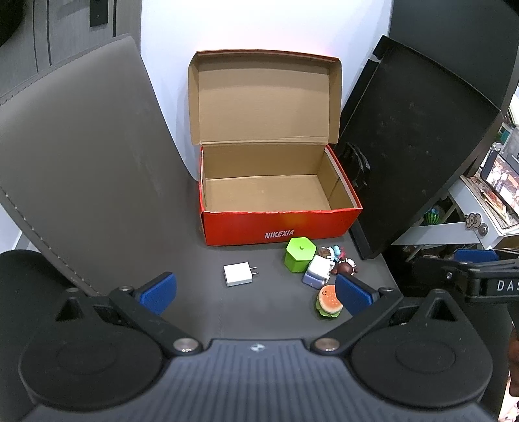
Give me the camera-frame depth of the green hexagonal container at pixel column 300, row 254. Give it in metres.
0.428
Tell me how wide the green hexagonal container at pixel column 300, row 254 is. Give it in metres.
0.050
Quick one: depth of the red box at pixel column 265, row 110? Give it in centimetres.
49.6
